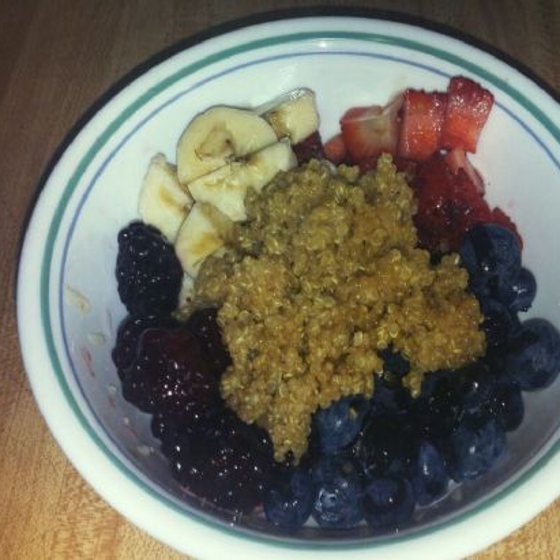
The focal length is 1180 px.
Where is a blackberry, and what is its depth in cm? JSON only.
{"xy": [224, 462], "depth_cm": 28.5}
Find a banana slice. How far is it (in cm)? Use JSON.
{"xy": [243, 179], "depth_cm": 32.7}
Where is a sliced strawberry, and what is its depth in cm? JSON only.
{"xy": [444, 205], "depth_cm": 32.4}
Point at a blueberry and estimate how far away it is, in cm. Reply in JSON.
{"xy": [534, 354], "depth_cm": 29.8}
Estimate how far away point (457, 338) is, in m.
0.292
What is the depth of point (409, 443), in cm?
29.0
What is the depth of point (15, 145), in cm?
40.1
